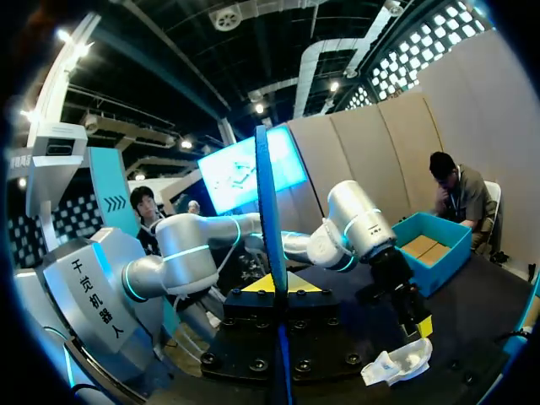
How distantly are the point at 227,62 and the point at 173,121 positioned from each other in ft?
8.225

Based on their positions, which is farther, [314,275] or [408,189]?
[408,189]

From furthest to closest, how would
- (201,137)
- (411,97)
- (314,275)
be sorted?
1. (201,137)
2. (411,97)
3. (314,275)

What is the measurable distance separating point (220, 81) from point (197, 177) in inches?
134.08

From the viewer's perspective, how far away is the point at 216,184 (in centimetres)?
179.5

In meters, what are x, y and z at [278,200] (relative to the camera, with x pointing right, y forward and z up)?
(-0.037, 2.031, 0.082)

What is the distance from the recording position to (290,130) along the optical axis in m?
1.865

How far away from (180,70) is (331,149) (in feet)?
12.843

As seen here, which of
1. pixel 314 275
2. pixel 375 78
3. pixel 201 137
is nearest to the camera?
pixel 314 275

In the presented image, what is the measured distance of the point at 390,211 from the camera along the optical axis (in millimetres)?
2262

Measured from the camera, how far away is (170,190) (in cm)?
235.7

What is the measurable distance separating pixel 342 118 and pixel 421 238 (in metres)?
1.906

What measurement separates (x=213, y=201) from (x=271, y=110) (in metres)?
5.230

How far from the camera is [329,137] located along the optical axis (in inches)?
80.91

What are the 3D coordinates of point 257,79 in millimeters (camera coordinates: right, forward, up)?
(-714, 4210, 3756)

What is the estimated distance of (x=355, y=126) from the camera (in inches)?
81.69

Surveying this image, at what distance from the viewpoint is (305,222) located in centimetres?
205.9

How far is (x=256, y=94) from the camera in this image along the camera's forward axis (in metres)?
4.641

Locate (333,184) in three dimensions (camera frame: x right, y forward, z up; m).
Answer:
(0.625, 2.080, 0.281)

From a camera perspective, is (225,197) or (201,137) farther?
(201,137)

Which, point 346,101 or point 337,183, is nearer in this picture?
point 337,183

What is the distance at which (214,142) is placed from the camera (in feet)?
19.166

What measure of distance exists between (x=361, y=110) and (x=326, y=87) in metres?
3.761
